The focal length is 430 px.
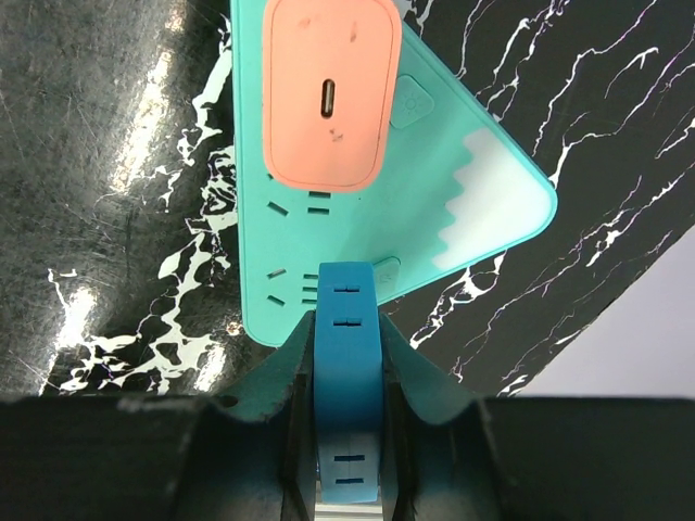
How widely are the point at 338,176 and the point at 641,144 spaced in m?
0.194

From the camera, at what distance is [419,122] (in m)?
0.131

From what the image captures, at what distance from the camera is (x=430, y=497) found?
0.061 metres

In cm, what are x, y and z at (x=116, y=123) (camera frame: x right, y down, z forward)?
(-8.4, -5.1, 15.0)

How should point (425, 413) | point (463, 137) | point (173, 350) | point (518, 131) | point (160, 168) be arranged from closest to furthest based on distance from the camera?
point (425, 413) → point (463, 137) → point (160, 168) → point (518, 131) → point (173, 350)

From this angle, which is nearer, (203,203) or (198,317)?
(203,203)

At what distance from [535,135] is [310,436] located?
16.7cm

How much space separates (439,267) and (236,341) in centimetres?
11.8

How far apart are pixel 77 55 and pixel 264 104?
0.300 ft

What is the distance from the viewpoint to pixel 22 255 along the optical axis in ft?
0.554

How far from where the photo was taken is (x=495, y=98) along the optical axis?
0.179 meters

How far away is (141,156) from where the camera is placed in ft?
0.520

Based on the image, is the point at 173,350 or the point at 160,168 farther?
the point at 173,350

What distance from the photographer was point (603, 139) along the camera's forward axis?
0.676 ft

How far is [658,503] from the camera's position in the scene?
0.029 m

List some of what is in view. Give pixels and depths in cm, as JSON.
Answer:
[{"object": "teal power strip", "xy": [434, 185], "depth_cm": 14.4}, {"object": "pink charger", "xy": [329, 92], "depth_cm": 8.8}, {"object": "blue plug", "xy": [348, 369], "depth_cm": 9.8}]

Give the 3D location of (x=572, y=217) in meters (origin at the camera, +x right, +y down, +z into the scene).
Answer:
(0.121, -0.026, 0.232)

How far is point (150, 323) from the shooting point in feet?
0.668
